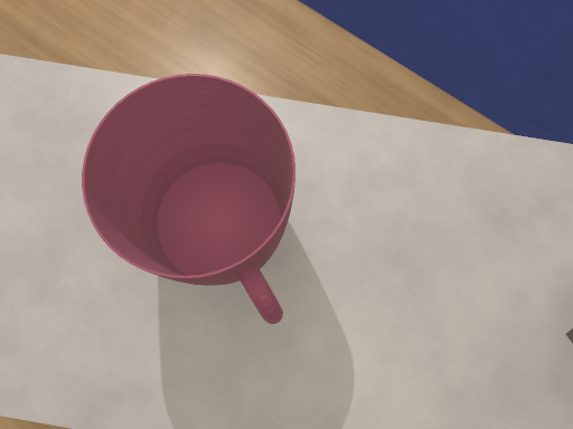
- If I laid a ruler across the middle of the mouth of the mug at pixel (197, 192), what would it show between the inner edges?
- 3.4 inches
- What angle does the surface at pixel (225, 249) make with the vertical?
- 90 deg
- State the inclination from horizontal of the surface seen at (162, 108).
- 88 deg
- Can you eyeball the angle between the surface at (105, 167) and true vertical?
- 2 deg
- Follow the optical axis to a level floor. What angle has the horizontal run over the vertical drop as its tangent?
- 12 deg
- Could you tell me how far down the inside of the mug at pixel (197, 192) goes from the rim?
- 4.0 inches
